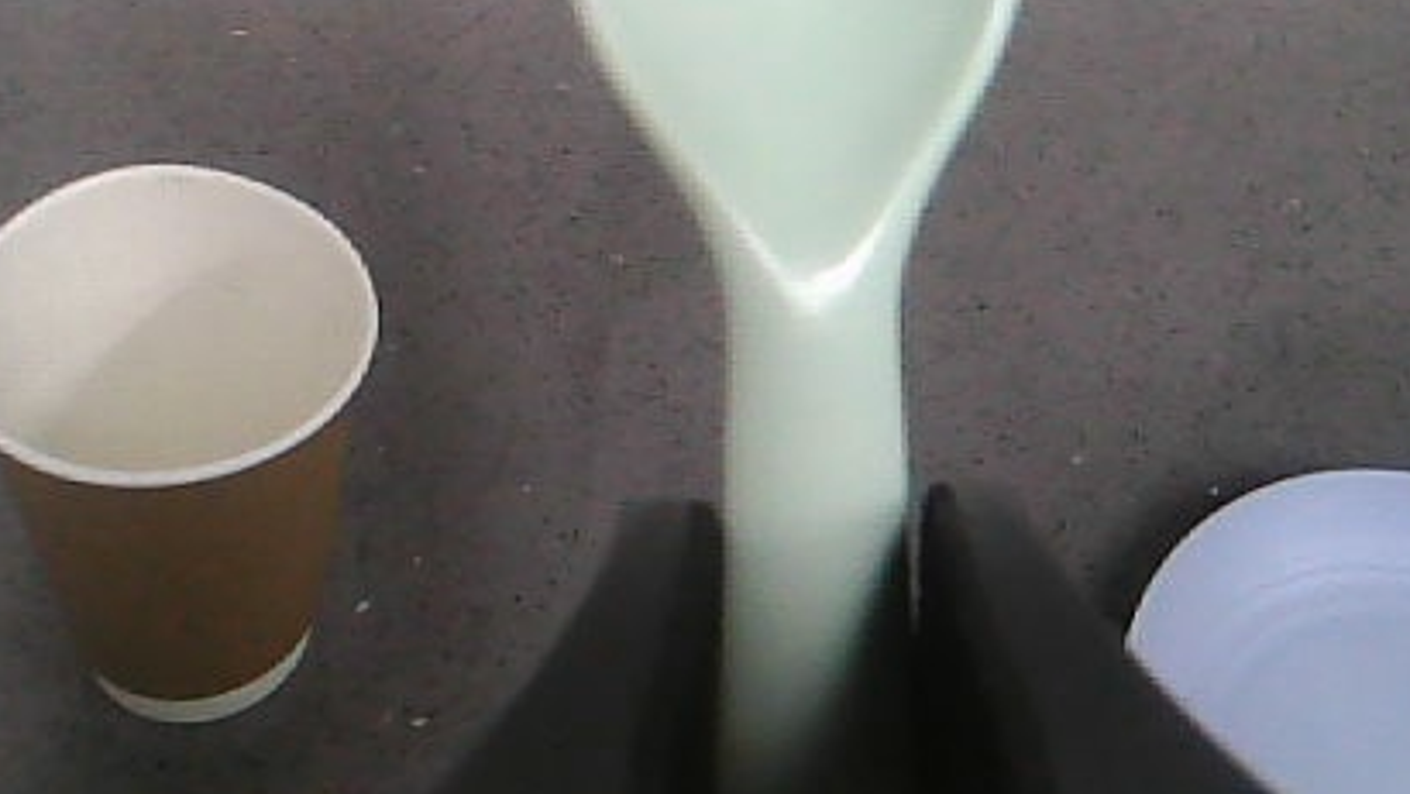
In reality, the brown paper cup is 83 millimeters wide.
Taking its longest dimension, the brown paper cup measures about 130 millimeters.
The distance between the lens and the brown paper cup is 425 millimeters.
